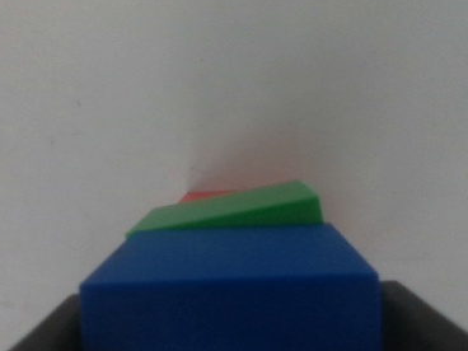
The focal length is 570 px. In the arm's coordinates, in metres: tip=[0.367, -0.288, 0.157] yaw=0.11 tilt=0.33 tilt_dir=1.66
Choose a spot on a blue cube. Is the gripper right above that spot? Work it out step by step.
Blue cube: at (230, 317)
Spot straight below the gripper: (248, 325)
Error right in the image ~ -0.003 m
Error up in the image ~ 0.007 m
Image right, in the arm's axes = (cos(yaw), sin(yaw)) = (cos(0.11), sin(0.11)) = (0.994, 0.110)
Image up, in the arm's axes = (-sin(yaw), cos(yaw)) = (-0.110, 0.994)
Move = error right * image right + error up * image up = -0.003 * (0.994, 0.110) + 0.007 * (-0.110, 0.994) = (-0.004, 0.007) m
Goal = tip + move = (0.367, -0.288) + (-0.004, 0.007) = (0.363, -0.281) m
Distance to move = sqrt((-0.004)**2 + 0.007**2) = 0.008 m
Lined up (within 0.02 m)? 0.008 < 0.02, so yes
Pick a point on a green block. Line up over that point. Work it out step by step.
Green block: at (281, 204)
Spot straight below the gripper: (248, 325)
Error right in the image ~ 0.014 m
Error up in the image ~ 0.020 m
Image right, in the arm's axes = (cos(yaw), sin(yaw)) = (cos(0.11), sin(0.11)) = (0.994, 0.110)
Image up, in the arm's axes = (-sin(yaw), cos(yaw)) = (-0.110, 0.994)
Move = error right * image right + error up * image up = 0.014 * (0.994, 0.110) + 0.020 * (-0.110, 0.994) = (0.012, 0.021) m
Goal = tip + move = (0.367, -0.288) + (0.012, 0.021) = (0.379, -0.267) m
Distance to move = sqrt(0.012**2 + 0.021**2) = 0.024 m
Lined up before moving (within 0.02 m)? 0.024 >= 0.02, so no
